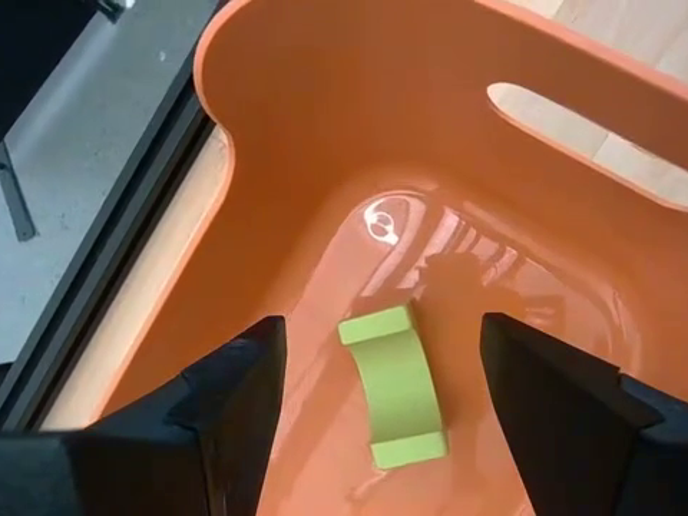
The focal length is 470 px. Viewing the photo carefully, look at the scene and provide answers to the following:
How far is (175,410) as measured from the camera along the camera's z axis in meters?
0.064

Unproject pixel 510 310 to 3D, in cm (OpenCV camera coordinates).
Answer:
(7.1, 2.2, 19.9)

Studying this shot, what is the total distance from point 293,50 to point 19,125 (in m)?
1.441

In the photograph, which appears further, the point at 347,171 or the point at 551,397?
the point at 347,171

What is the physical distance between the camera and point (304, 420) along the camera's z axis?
8.62 inches

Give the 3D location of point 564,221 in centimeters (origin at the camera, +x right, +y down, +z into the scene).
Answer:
(8.2, -1.4, 17.3)

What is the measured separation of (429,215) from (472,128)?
65 mm

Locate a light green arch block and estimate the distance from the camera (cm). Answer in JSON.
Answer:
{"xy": [393, 386], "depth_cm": 19.1}

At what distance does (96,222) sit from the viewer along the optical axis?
232mm

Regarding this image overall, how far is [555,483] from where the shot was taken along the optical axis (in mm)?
76

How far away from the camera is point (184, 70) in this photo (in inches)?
8.55

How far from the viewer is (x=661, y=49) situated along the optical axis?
0.633ft

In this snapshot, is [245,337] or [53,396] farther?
[53,396]

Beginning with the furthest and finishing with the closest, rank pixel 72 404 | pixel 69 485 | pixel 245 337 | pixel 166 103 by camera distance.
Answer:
pixel 72 404 → pixel 166 103 → pixel 245 337 → pixel 69 485

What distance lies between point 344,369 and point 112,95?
47.94 inches

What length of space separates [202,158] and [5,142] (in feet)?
4.411

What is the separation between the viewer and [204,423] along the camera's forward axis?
62mm

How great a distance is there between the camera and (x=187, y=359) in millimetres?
187
